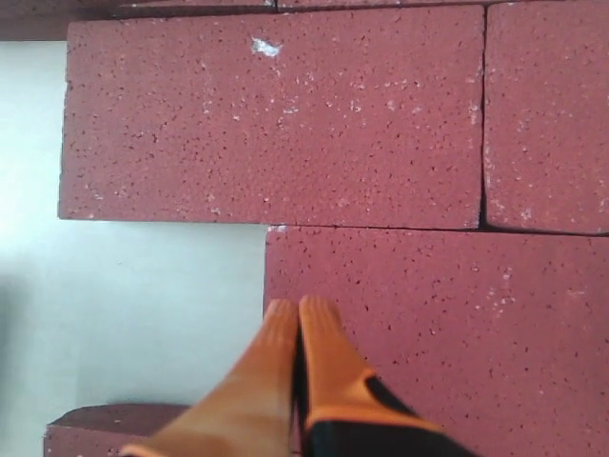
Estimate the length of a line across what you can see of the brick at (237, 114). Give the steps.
Actual size: about 23.5 cm
Endpoints: (66, 112), (480, 117)
Size in the image = sqrt((480 - 66)^2 + (117 - 112)^2) = 414 px
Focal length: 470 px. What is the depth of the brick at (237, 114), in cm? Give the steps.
Depth = focal length * actual size / size in the image = 470 * 23.5 / 414 = 26.7 cm
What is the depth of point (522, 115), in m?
0.24
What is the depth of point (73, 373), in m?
0.33
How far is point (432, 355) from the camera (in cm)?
24.2
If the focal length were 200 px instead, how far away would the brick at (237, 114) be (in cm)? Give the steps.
Depth = focal length * actual size / size in the image = 200 * 23.5 / 414 = 11.4 cm
